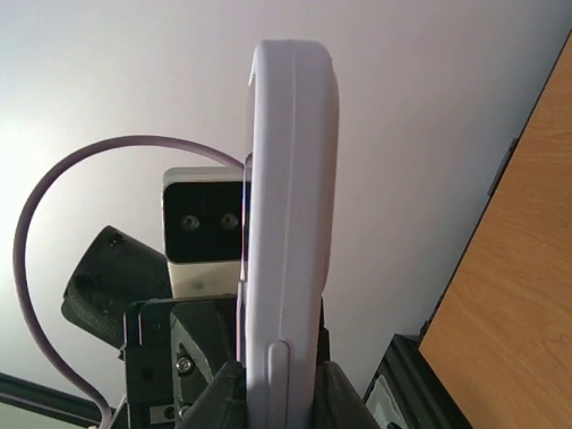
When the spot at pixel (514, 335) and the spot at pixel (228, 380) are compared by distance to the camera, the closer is the spot at pixel (228, 380).
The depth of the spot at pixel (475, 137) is 63.9 cm.
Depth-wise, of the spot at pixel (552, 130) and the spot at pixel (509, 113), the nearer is the spot at pixel (552, 130).
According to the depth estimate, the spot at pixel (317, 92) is 6.7 cm from the camera.
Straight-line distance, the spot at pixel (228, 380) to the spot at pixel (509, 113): 66.6 cm.
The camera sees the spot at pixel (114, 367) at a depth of 69.5 cm.
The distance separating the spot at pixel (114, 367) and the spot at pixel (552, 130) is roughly 69.4 cm.
